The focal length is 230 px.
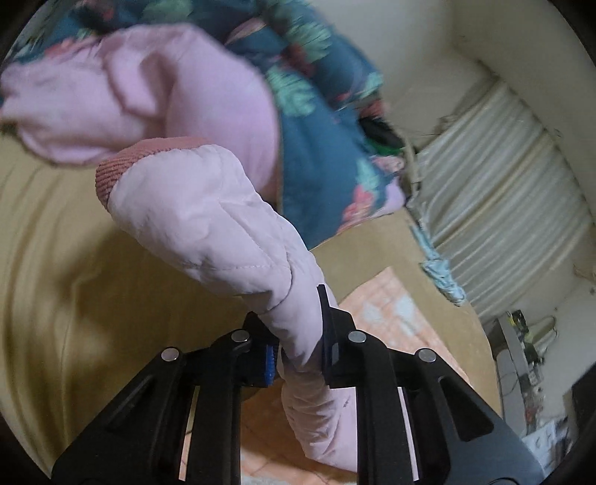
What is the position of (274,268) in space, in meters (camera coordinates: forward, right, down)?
(0.066, -0.007, 0.009)

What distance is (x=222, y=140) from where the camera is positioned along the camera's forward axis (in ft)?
0.933

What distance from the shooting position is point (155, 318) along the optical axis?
7.44 inches

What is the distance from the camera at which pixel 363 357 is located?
6.5 centimetres

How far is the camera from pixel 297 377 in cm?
8.4

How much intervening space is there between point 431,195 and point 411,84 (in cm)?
143.9

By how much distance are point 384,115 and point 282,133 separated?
183.0 centimetres

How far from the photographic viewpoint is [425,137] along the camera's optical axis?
2.219 m

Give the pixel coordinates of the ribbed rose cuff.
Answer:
[123,164]

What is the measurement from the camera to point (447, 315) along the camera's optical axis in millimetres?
788

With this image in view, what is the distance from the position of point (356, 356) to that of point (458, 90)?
10.739 feet

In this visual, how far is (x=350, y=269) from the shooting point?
0.516 metres

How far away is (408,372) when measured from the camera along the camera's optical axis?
61 mm

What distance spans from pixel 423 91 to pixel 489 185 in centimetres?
140.7

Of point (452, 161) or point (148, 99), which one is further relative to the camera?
point (452, 161)

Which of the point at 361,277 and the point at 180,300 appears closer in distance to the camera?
the point at 180,300

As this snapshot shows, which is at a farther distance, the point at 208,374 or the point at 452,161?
the point at 452,161

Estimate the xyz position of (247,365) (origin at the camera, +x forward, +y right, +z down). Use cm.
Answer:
(6.7, -1.7, 4.2)
